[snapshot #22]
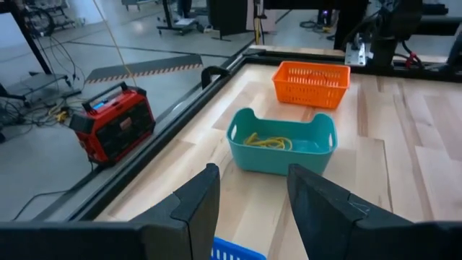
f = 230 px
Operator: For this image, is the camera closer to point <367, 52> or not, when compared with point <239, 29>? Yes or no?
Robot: Yes
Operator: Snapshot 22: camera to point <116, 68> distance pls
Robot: ~316 cm
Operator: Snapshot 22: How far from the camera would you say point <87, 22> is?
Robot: ~500 cm
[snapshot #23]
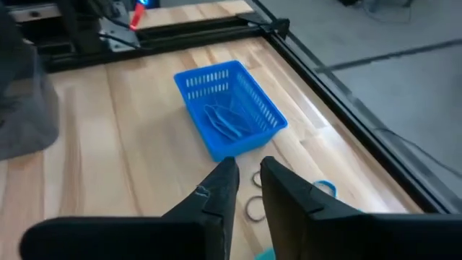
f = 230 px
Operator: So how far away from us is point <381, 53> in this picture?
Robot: ~215 cm
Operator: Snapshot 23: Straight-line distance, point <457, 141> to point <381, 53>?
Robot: ~99 cm
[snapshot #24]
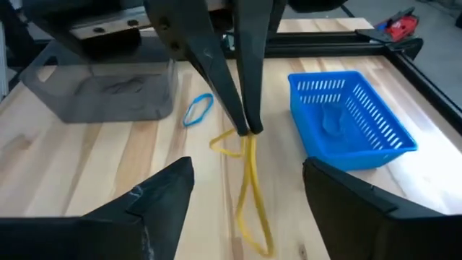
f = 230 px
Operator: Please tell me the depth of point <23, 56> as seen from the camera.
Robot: ~44 cm
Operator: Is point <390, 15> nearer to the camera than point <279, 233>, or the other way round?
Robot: Point <279, 233>
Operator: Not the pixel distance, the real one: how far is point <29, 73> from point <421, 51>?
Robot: ~280 cm
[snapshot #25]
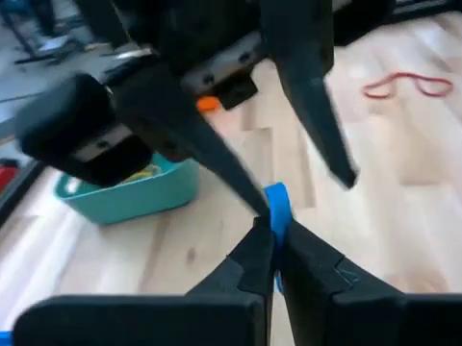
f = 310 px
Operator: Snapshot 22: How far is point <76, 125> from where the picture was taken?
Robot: ~143 cm
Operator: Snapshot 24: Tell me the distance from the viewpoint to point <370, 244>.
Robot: ~6 cm
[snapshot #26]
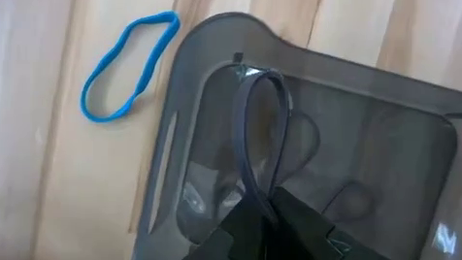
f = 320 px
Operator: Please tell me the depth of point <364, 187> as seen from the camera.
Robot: ~21 cm
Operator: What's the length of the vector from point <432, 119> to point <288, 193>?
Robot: ~16 cm
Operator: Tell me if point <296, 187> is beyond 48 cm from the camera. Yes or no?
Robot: No
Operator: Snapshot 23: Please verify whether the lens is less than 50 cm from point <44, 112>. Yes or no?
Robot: Yes
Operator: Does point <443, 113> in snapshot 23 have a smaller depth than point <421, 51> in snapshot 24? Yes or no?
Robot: Yes
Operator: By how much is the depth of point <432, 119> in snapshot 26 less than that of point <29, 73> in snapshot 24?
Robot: 10 cm
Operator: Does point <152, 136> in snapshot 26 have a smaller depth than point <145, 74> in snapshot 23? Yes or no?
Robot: Yes
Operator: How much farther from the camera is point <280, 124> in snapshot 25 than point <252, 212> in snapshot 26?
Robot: 35 cm
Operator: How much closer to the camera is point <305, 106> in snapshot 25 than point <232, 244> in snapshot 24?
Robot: 12 cm
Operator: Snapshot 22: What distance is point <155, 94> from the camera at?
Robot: ~247 cm
